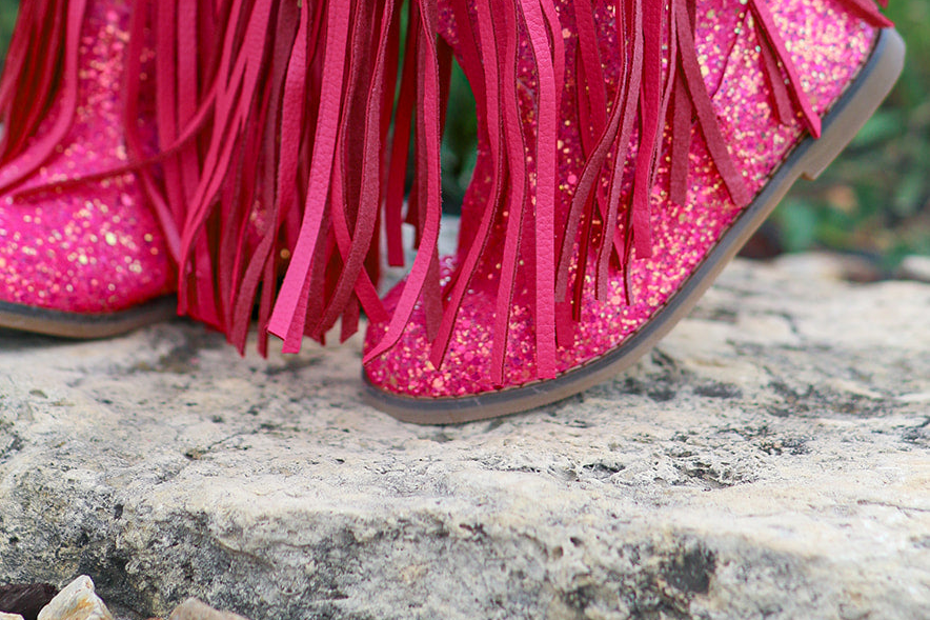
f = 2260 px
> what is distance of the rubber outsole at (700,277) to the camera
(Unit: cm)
61.1cm.
